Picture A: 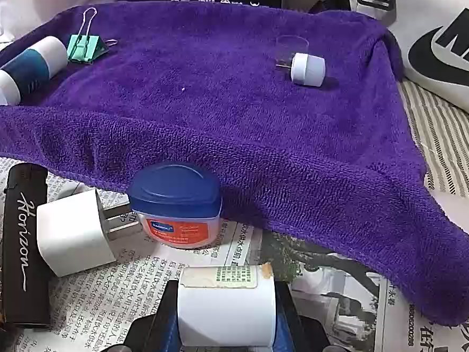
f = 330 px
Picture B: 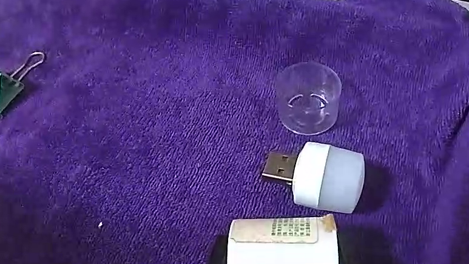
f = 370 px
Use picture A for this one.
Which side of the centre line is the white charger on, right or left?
left
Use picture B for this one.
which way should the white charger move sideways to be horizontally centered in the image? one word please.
left
